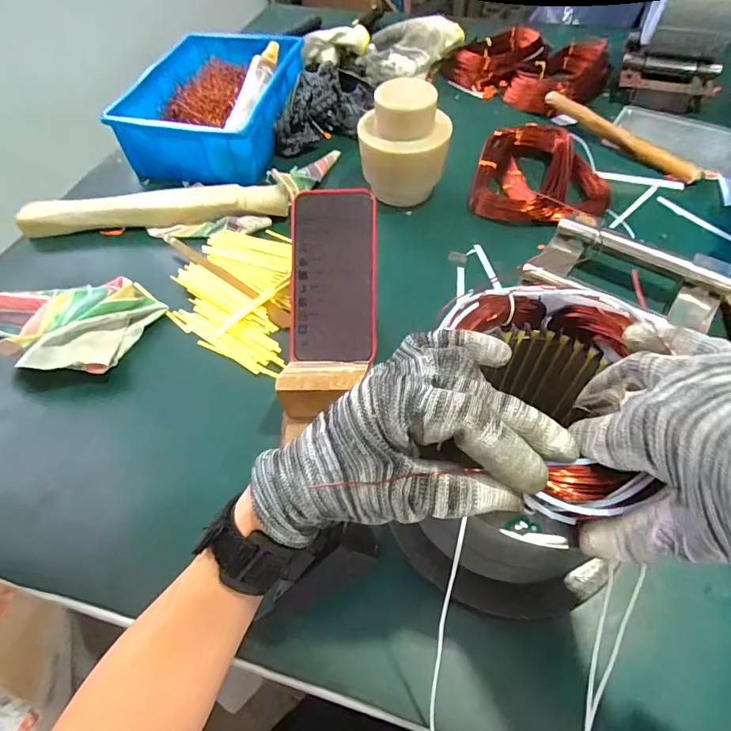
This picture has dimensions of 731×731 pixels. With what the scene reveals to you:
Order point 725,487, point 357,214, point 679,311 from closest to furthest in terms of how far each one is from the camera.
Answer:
1. point 725,487
2. point 357,214
3. point 679,311

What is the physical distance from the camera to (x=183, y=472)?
46.4cm

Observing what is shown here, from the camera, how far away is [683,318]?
504mm

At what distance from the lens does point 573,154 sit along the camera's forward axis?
602 millimetres

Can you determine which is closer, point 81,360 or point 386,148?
point 81,360

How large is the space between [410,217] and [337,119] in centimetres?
24.0

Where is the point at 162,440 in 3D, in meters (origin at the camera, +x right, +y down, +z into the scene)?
(-0.200, 0.074, 0.451)

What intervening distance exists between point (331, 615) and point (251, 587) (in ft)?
0.412

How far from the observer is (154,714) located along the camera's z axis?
0.790ft

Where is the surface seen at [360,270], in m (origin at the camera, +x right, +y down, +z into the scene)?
(-0.005, -0.092, 0.444)

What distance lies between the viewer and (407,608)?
0.336 m

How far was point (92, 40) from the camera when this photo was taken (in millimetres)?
1309

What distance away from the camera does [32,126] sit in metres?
1.241

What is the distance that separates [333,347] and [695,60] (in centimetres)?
72.4

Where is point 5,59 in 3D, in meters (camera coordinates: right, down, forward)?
(-0.869, -0.739, 1.103)

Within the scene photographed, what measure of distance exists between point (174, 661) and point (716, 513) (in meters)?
0.259

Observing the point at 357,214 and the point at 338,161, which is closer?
the point at 357,214

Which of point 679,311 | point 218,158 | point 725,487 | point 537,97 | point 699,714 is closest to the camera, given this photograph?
point 725,487

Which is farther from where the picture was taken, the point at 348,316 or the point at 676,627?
the point at 348,316

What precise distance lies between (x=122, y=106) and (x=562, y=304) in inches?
26.60

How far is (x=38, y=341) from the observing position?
0.427m

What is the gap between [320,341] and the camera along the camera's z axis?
442mm

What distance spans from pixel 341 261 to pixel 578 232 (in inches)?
10.69
